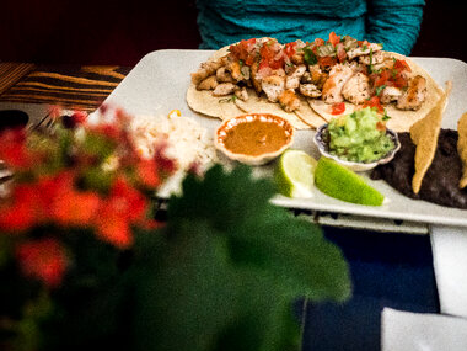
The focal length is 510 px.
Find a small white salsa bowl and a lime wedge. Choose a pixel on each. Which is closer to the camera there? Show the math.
Small white salsa bowl: pixel (255, 138), depth ≈ 41.3 cm
Lime wedge: pixel (344, 184), depth ≈ 34.9 cm
Comparison: 34.9 < 41.3
Closer to the camera: lime wedge
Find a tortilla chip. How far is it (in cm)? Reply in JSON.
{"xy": [427, 139], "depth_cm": 35.7}
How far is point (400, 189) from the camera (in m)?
0.37
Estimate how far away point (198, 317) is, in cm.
17.8
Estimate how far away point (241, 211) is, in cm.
21.3
